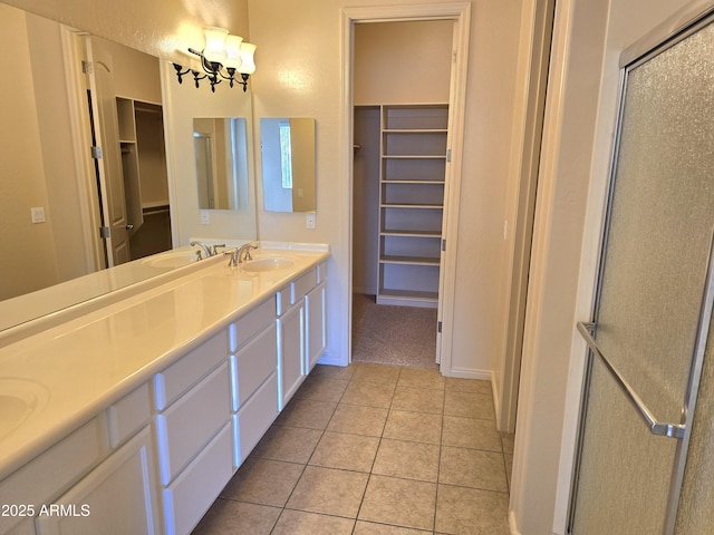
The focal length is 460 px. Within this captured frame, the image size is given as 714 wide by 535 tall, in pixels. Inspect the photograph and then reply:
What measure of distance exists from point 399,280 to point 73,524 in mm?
4245

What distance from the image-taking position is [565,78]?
1.41 m

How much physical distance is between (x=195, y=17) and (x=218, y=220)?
3.79 ft

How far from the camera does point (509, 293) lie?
2465 millimetres

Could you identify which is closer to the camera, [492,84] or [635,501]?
[635,501]

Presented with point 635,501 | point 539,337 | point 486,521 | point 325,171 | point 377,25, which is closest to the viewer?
point 635,501

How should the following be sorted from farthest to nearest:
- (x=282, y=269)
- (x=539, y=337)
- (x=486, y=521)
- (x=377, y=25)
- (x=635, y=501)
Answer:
(x=377, y=25)
(x=282, y=269)
(x=486, y=521)
(x=539, y=337)
(x=635, y=501)

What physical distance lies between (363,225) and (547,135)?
11.7 feet

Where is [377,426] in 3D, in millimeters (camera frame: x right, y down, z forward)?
(119, 913, 2650)

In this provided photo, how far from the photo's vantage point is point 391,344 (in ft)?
12.7

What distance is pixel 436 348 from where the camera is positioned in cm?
353

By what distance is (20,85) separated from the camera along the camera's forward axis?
1.53m

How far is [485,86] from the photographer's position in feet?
9.48

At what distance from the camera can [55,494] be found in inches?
41.7

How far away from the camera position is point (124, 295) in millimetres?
2020

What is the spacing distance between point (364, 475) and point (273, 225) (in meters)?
1.86

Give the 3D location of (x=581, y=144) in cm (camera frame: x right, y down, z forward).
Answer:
(70, -39, 144)

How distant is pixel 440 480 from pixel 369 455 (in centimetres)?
38

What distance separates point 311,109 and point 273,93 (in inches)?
11.5

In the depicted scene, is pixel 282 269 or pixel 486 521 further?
pixel 282 269

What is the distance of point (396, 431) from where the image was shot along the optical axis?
2.59m

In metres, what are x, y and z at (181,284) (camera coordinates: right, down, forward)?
(-0.89, 0.09, 2.33)

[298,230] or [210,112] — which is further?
[298,230]
